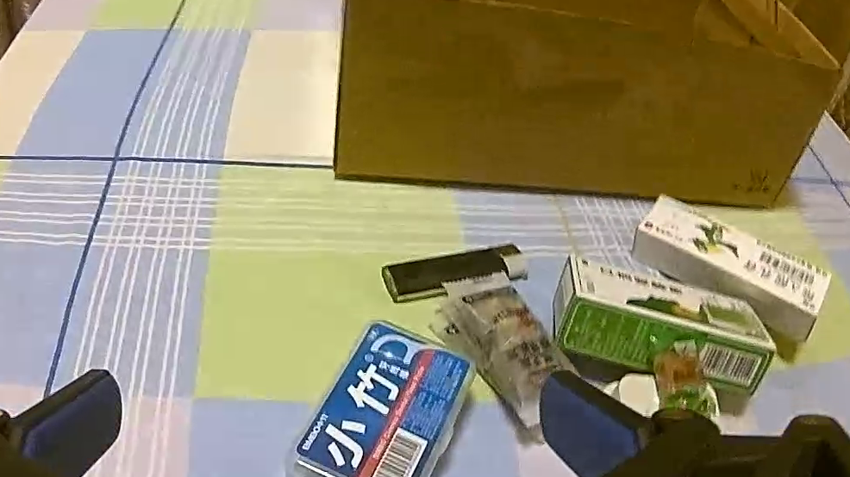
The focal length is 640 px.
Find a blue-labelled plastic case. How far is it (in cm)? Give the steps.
Location: (381, 429)
Endpoints: (324, 400), (443, 456)
Apparent span = √((443 − 324)² + (456 − 400)²) = 132 px
Actual span ≈ 5.3 cm
Distance from the camera = focal length × actual span / apparent span = 640 × 5.3 / 132 = 25.7 cm
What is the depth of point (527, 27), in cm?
31.4
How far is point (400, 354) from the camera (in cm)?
26.9
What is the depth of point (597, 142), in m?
0.367
